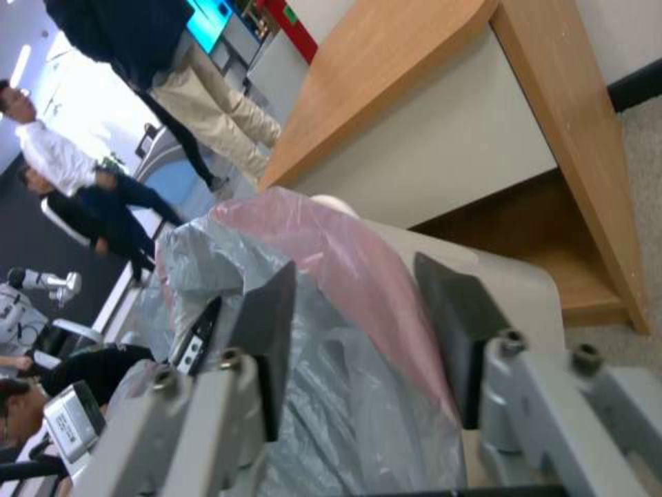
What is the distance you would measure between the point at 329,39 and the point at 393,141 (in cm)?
37.0

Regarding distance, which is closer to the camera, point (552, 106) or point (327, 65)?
point (552, 106)

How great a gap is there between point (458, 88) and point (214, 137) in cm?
161.5

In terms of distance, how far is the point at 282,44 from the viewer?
1.061m

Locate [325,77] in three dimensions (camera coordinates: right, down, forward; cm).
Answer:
(-1.1, -21.4, 55.9)

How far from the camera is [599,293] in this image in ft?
1.553

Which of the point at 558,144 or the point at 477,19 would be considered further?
the point at 558,144

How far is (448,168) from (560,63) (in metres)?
0.145

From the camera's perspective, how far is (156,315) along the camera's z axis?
3.524 ft

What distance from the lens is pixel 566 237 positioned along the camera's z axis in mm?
540

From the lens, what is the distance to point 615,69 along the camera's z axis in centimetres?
60.8

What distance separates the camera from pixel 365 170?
0.448m

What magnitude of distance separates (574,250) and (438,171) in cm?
28.1

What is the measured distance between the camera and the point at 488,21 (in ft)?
0.907

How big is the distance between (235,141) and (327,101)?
1416mm

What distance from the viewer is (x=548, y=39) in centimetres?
35.5

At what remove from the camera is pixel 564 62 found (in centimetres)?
38.7

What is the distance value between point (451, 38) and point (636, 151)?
0.534 meters

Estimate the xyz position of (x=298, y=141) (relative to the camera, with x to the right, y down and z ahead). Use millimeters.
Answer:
(-52, -123, 508)

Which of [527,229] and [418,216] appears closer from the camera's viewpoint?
[418,216]

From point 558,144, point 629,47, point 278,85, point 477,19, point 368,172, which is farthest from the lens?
point 278,85

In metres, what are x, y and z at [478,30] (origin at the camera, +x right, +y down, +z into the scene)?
(0.119, -0.135, 0.273)

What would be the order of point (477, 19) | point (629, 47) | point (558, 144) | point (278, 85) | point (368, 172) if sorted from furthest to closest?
point (278, 85) > point (629, 47) > point (368, 172) > point (558, 144) > point (477, 19)
